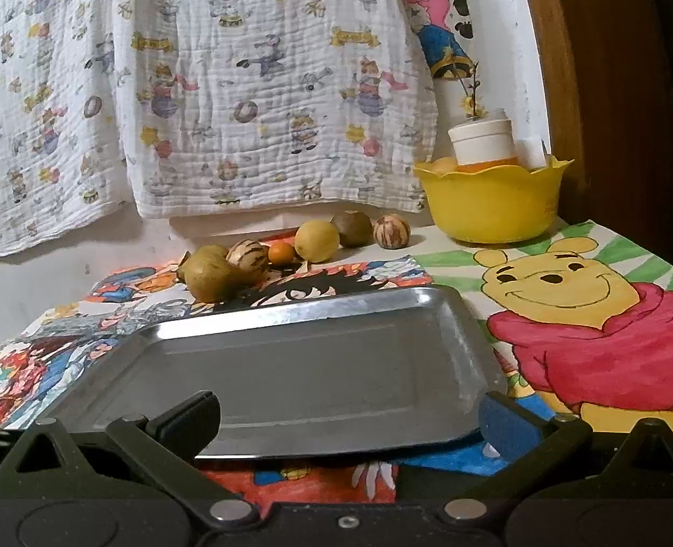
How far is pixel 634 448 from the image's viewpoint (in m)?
0.059

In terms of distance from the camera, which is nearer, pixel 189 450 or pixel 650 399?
pixel 189 450

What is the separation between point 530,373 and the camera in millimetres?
212

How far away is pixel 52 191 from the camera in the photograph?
22.98 inches

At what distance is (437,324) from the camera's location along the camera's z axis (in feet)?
0.942

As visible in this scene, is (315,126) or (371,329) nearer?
(371,329)

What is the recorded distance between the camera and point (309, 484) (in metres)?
0.163

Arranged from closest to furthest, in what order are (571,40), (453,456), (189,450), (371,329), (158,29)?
1. (189,450)
2. (453,456)
3. (371,329)
4. (571,40)
5. (158,29)

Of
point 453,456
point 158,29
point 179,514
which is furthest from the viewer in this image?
point 158,29

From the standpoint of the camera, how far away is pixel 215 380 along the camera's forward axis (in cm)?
27.4

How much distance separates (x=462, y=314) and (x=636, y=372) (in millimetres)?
126

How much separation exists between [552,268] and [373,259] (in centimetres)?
22.7

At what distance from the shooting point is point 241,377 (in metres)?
0.272

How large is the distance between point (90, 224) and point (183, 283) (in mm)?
254

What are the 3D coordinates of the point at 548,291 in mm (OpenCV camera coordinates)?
(195, 14, 331)

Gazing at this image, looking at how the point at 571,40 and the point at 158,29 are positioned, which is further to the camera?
the point at 158,29

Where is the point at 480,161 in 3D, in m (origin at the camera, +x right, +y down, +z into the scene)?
(0.173, -0.137, 0.451)

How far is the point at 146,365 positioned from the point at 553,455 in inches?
13.05

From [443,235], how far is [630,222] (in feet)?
0.961

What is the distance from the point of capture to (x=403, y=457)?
164 millimetres

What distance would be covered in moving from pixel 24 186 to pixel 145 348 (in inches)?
20.63

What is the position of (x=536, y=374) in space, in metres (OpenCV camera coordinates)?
(0.118, 0.059, 0.211)

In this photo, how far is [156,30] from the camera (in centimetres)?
49.0
